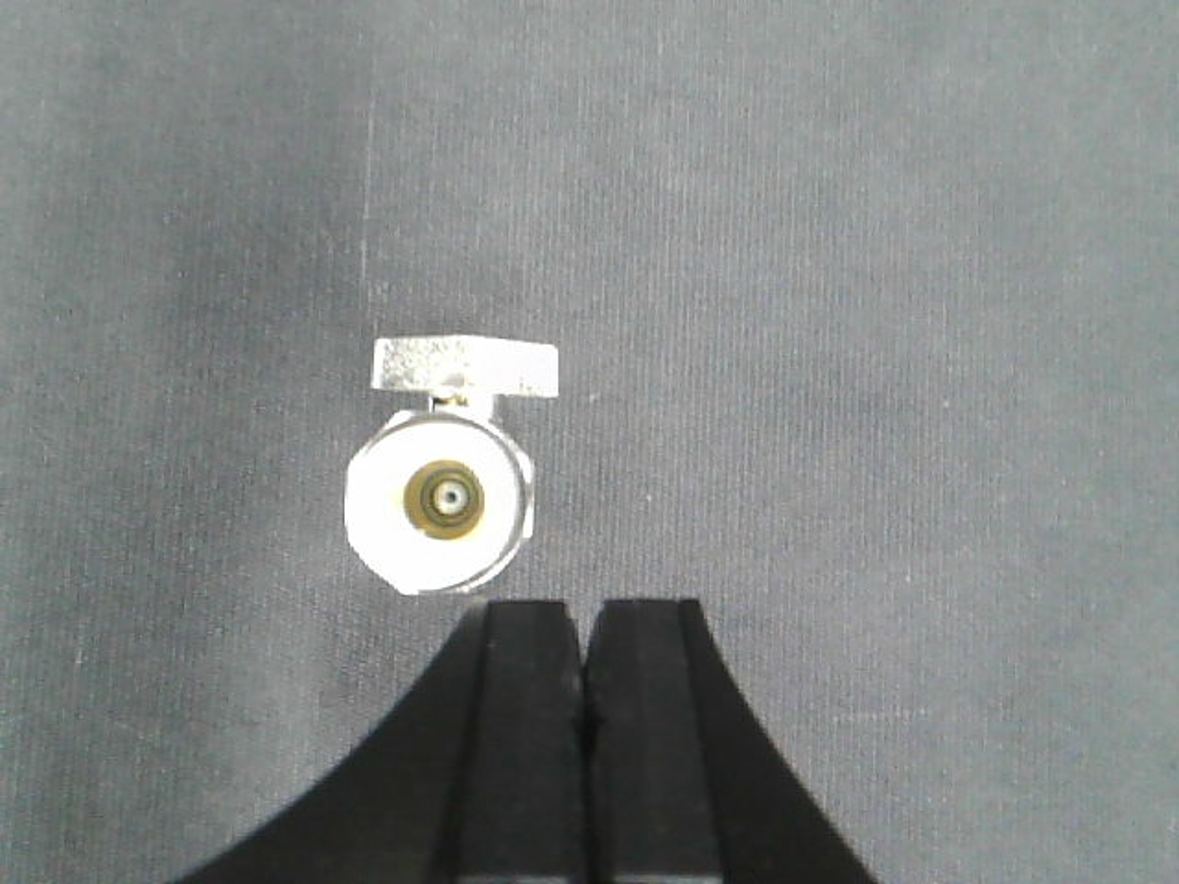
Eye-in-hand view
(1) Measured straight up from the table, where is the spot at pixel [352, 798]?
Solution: It's 20.7 centimetres up.
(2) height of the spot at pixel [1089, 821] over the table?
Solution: Its height is 0.0 centimetres.
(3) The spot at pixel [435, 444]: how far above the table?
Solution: It's 7.3 centimetres up.
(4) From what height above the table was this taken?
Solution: The camera is at 27.9 centimetres.
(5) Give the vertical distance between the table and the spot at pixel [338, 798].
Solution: Its height is 20.7 centimetres.
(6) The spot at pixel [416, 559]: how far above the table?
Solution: Its height is 7.8 centimetres.
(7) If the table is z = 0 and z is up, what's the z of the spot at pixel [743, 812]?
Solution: It's 20.7 centimetres up.
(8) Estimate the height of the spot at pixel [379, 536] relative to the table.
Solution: It's 7.9 centimetres up.
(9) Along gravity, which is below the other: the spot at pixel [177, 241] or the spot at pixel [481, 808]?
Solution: It's the spot at pixel [177, 241].
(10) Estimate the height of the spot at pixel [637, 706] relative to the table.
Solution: It's 19.4 centimetres up.
